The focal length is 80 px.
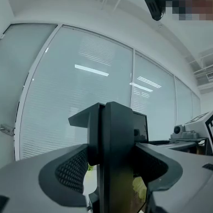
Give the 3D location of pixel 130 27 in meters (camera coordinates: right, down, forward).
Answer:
(0.409, -1.444, 1.113)

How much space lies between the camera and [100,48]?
2.957 feet

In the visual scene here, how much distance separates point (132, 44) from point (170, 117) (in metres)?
1.358

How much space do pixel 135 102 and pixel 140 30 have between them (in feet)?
4.951

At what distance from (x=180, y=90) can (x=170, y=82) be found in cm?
44.3

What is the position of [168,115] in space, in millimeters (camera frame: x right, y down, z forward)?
(1003, 162, 1155)

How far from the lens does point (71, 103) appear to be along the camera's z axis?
2.471ft

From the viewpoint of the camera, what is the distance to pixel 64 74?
74.8 centimetres

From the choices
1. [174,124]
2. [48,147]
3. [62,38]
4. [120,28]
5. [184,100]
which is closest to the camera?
[48,147]

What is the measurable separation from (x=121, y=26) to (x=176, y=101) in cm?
171.2

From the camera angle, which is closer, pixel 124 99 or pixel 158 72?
pixel 124 99

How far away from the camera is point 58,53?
0.736 meters

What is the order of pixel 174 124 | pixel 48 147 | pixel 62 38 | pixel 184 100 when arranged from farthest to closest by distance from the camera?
pixel 184 100
pixel 174 124
pixel 62 38
pixel 48 147

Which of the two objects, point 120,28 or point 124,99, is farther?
point 120,28

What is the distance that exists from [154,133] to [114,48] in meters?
1.288

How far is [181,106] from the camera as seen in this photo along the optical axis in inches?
53.03

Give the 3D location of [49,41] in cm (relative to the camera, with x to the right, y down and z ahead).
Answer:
(-65.9, -72.2, 68.9)

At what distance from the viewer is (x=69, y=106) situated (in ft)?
2.440

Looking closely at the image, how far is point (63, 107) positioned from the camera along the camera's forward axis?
728mm

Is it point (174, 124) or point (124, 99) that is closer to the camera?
point (124, 99)

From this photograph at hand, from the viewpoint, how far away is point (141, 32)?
1.197 metres

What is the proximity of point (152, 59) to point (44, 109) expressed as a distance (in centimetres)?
165.5

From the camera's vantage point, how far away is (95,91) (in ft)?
2.741
